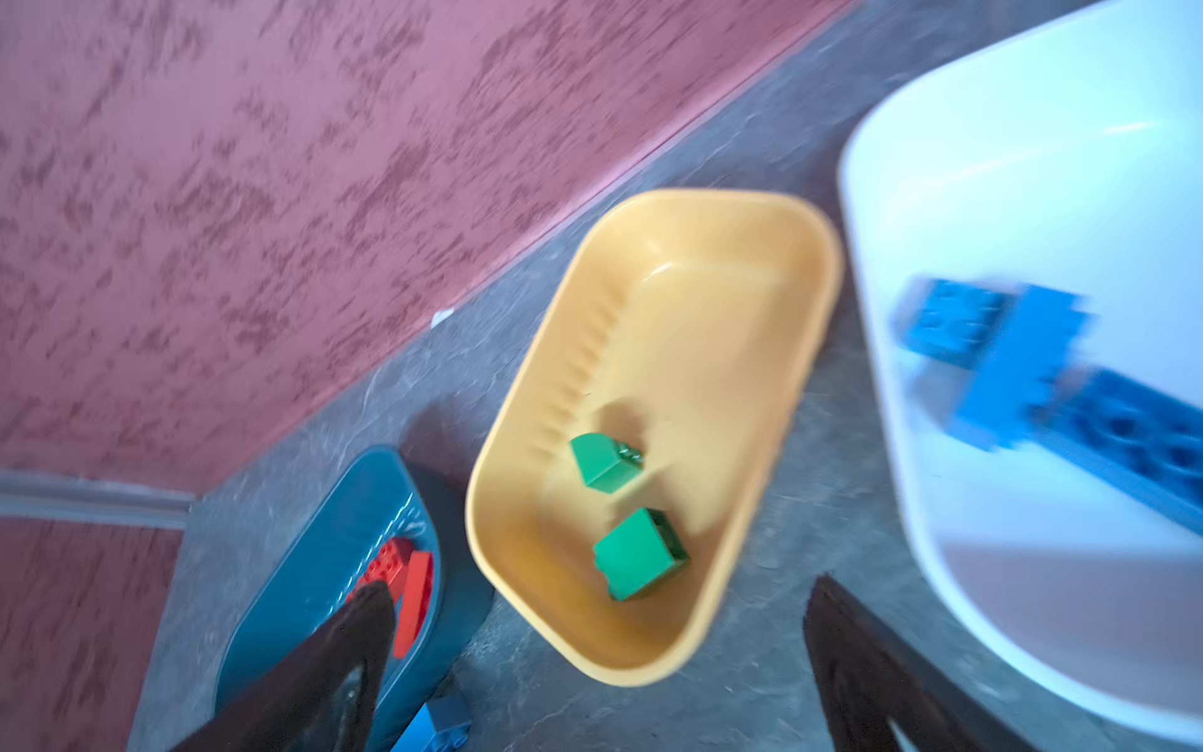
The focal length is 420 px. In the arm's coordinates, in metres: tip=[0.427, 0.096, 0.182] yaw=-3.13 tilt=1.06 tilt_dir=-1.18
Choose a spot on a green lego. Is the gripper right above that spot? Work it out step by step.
Green lego: at (641, 554)
Going straight down, the gripper lands at: (770, 599)
Gap right in the image: about -0.055 m
Gap up in the image: about 0.021 m
Image right, in the arm's axes = (cos(yaw), sin(yaw)) = (cos(-3.13), sin(-3.13)) = (-1.000, -0.012)
Image up, in the arm's axes = (-sin(yaw), cos(yaw)) = (0.012, -1.000)
Move = gap right * image right + gap up * image up = -0.055 * (-1.000, -0.012) + 0.021 * (0.012, -1.000) = (0.055, -0.020) m
Goal = tip + move = (0.427, 0.096) + (0.055, -0.020) = (0.482, 0.076) m
Distance to move = sqrt(0.055^2 + (-0.020)^2) = 0.059 m
Lined up (within 0.02 m)? 0.059 >= 0.02, so no
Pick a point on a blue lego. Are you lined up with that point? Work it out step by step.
Blue lego: at (448, 716)
Going straight down, the gripper lands at: (770, 599)
Gap right in the image: about -0.208 m
Gap up in the image: about -0.062 m
Image right, in the arm's axes = (cos(yaw), sin(yaw)) = (cos(-3.13), sin(-3.13)) = (-1.000, -0.012)
Image up, in the arm's axes = (-sin(yaw), cos(yaw)) = (0.012, -1.000)
Move = gap right * image right + gap up * image up = -0.208 * (-1.000, -0.012) + (-0.062) * (0.012, -1.000) = (0.207, 0.064) m
Goal = tip + move = (0.427, 0.096) + (0.207, 0.064) = (0.634, 0.160) m
Distance to move = sqrt(0.207^2 + 0.064^2) = 0.217 m
Lined up (within 0.02 m)? 0.217 >= 0.02, so no
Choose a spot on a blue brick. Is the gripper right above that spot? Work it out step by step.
Blue brick: at (1021, 361)
Going straight down, the gripper lands at: (770, 599)
Gap right in the image: about 0.123 m
Gap up in the image: about 0.081 m
Image right, in the arm's axes = (cos(yaw), sin(yaw)) = (cos(-3.13), sin(-3.13)) = (-1.000, -0.012)
Image up, in the arm's axes = (-sin(yaw), cos(yaw)) = (0.012, -1.000)
Move = gap right * image right + gap up * image up = 0.123 * (-1.000, -0.012) + 0.081 * (0.012, -1.000) = (-0.122, -0.082) m
Goal = tip + move = (0.427, 0.096) + (-0.122, -0.082) = (0.305, 0.014) m
Distance to move = sqrt((-0.122)^2 + (-0.082)^2) = 0.147 m
Lined up (within 0.02 m)? 0.147 >= 0.02, so no
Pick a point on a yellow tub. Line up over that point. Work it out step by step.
Yellow tub: at (678, 338)
Going straight down, the gripper lands at: (770, 599)
Gap right in the image: about -0.031 m
Gap up in the image: about 0.154 m
Image right, in the arm's axes = (cos(yaw), sin(yaw)) = (cos(-3.13), sin(-3.13)) = (-1.000, -0.012)
Image up, in the arm's axes = (-sin(yaw), cos(yaw)) = (0.012, -1.000)
Move = gap right * image right + gap up * image up = -0.031 * (-1.000, -0.012) + 0.154 * (0.012, -1.000) = (0.033, -0.154) m
Goal = tip + move = (0.427, 0.096) + (0.033, -0.154) = (0.460, -0.058) m
Distance to move = sqrt(0.033^2 + (-0.154)^2) = 0.157 m
Already lined up (within 0.02 m)? 0.157 >= 0.02, so no
